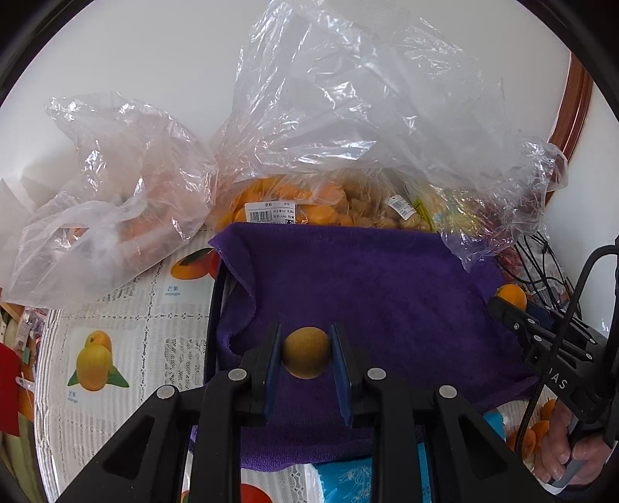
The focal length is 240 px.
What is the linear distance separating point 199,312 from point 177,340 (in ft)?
0.113

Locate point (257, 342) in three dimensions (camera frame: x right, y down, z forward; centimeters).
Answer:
(-4.1, 6.2, 19.1)

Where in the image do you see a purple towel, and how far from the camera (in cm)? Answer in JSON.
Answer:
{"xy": [379, 286], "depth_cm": 24.3}

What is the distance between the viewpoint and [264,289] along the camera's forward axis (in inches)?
8.88

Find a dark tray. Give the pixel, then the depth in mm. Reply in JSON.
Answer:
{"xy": [213, 325], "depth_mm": 169}

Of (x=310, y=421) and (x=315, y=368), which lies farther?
(x=310, y=421)

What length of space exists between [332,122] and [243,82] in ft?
0.275

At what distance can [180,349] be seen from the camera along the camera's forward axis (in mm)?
180

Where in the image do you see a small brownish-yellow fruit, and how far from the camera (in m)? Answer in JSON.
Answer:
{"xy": [306, 357], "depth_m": 0.103}

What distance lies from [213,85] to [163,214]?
208mm

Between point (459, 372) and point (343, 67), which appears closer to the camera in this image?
point (343, 67)

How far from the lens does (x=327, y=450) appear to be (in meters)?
0.120

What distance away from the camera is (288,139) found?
9.6cm

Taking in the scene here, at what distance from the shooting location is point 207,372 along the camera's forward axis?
144mm

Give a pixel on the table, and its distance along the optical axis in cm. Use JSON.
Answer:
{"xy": [163, 341], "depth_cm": 18.1}

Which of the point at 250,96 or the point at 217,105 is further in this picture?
the point at 217,105

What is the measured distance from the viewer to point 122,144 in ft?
0.326

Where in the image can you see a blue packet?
(348, 480)

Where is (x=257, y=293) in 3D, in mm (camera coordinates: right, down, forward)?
(-45, 23, 222)

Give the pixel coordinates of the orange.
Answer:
[512,296]

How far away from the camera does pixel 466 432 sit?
0.047 m

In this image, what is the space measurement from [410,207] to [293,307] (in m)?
0.197

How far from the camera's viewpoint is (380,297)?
9.26 inches
